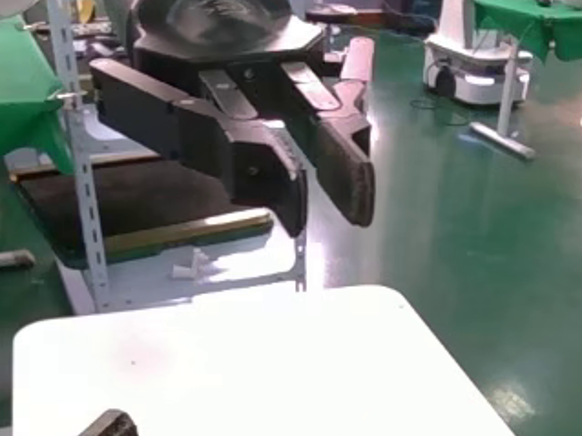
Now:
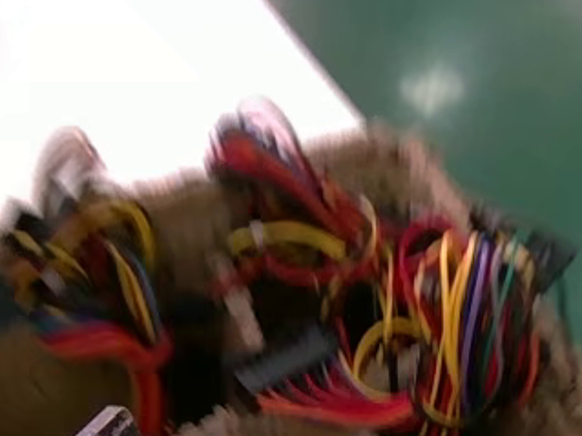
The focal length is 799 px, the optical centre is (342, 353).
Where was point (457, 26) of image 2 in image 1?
[558, 362]
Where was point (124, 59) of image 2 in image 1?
[335, 376]
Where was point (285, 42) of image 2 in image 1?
[461, 378]
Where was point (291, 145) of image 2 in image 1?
out of view
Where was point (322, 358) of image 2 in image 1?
out of view
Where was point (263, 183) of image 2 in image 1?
out of view
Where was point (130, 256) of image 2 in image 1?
out of view
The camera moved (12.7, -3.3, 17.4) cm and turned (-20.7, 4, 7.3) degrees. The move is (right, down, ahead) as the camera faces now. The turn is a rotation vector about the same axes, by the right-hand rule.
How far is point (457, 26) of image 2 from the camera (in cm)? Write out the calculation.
In image 1: (558, 362)
Lens distortion: small
Corrected for the turn = (558, 362) rotated by (20.7, -4, -7.3) degrees = (492, 38)
Disparity in x = 492 - 457 = 35 px
Pixels from centre = 492 - 342 = 150 px
Depth = (focal length · move right - pixels from centre · move ahead) / disparity = (799 · 12.7 - 150 · 17.4) / 35 = (10147.3 - 2610) / 35 = 7537.3 / 35 = 215.4 cm
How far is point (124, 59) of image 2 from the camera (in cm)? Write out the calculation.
In image 1: (335, 376)
Lens distortion: small
Corrected for the turn = (335, 376) rotated by (20.7, -4, -7.3) degrees = (260, 82)
Disparity in x = 260 - 124 = 136 px
Pixels from centre = 260 - 342 = -82 px
Depth = (focal length · move right - pixels from centre · move ahead) / disparity = (799 · 12.7 - (-82) · 17.4) / 136 = (10147.3 - (-1426.8)) / 136 = 11574.1 / 136 = 85.1 cm
